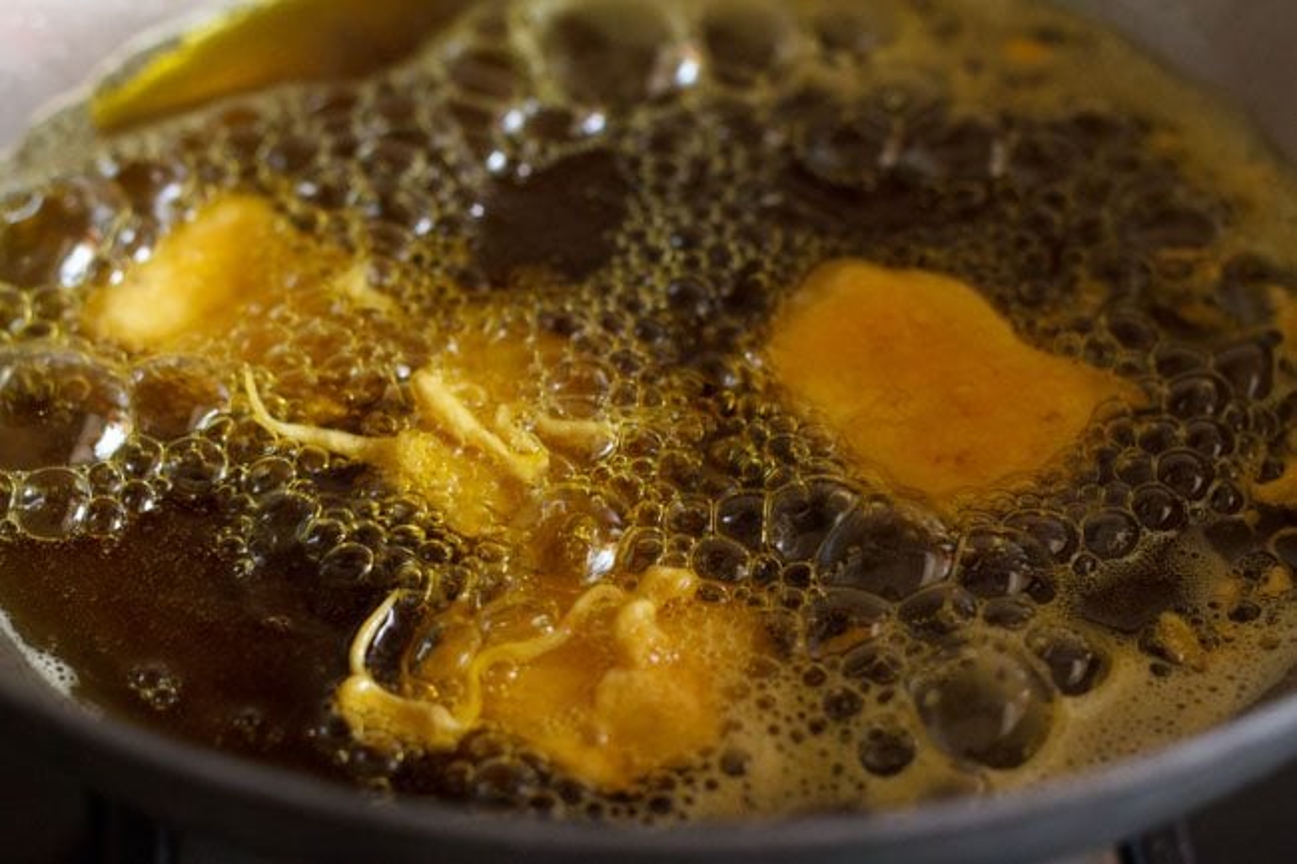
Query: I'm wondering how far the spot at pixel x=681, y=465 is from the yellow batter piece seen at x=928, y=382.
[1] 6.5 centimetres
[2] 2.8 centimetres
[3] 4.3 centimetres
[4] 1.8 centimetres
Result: [3]
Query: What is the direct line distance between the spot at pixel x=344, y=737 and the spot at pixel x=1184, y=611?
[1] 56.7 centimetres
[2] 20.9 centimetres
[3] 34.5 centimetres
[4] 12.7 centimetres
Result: [4]
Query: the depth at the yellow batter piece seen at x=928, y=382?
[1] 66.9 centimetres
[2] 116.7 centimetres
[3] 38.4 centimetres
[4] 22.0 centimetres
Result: [3]
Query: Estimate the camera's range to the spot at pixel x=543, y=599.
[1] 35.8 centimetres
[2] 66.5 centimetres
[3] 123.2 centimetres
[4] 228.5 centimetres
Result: [1]
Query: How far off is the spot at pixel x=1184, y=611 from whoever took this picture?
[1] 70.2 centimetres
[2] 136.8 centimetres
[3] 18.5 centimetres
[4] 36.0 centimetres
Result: [4]
